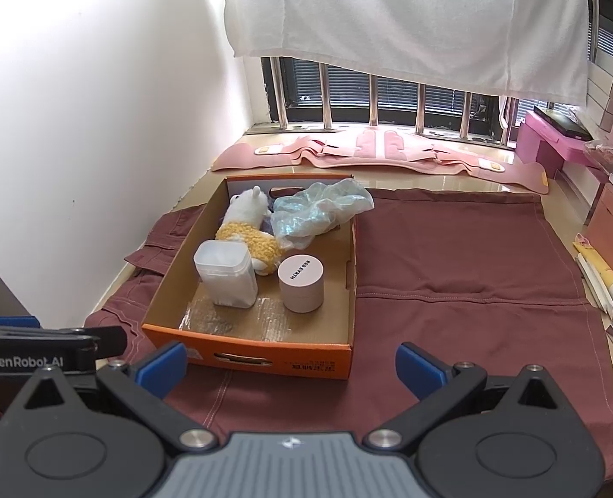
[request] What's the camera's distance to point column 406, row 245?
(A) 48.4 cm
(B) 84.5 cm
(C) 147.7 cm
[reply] A
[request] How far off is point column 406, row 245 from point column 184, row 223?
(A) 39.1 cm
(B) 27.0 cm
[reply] A
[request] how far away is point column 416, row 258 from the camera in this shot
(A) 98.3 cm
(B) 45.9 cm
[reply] B
